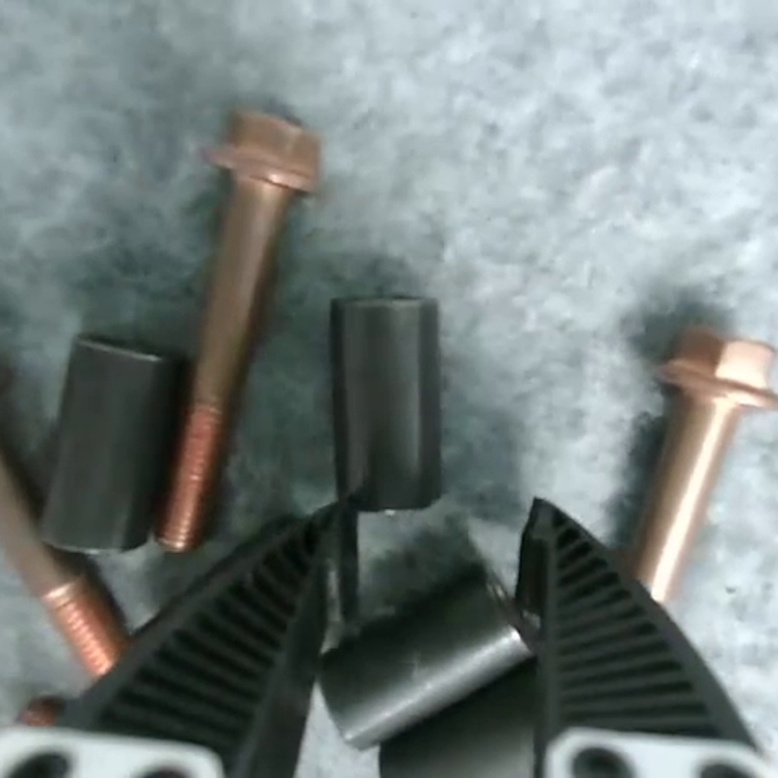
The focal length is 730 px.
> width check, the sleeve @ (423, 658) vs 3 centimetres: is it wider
no
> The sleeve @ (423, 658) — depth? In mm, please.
approximately 117 millimetres
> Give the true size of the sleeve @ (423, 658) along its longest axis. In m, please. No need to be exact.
approximately 0.03 metres
